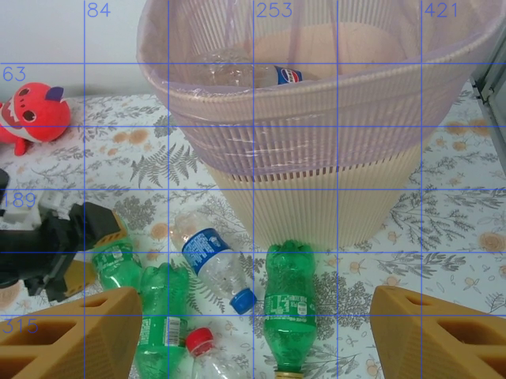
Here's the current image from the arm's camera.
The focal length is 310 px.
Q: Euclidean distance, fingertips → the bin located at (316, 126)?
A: 14.0 cm
